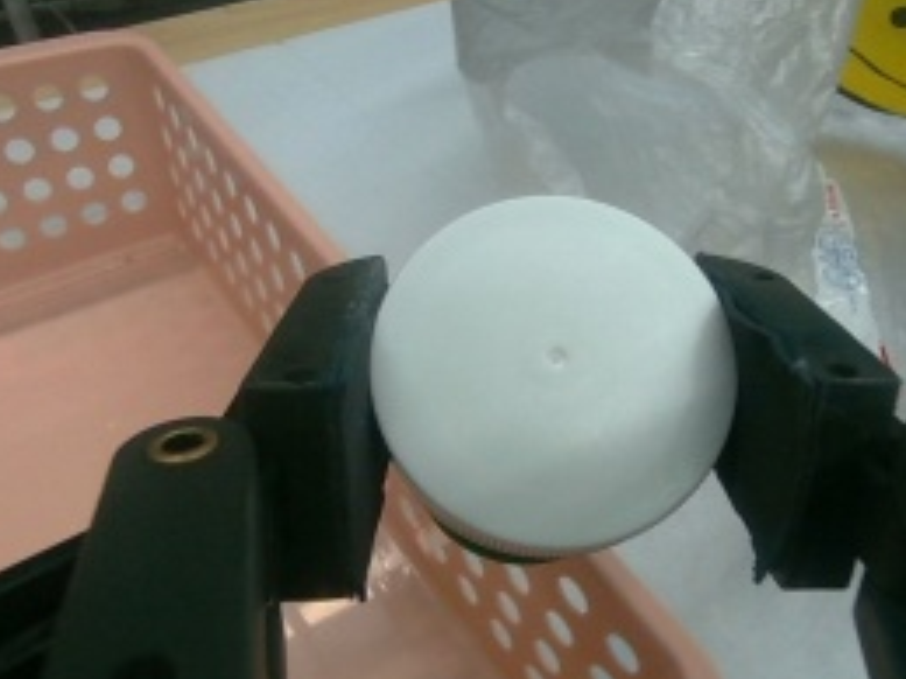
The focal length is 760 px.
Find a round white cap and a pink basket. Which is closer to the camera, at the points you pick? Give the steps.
Round white cap: pixel (554, 372), depth ≈ 7.7 cm
Pink basket: pixel (29, 306), depth ≈ 28.3 cm
Compare the depths: 7.7 < 28.3
Closer to the camera: round white cap
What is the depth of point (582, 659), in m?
0.164
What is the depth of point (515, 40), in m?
0.232
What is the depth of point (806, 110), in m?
0.186
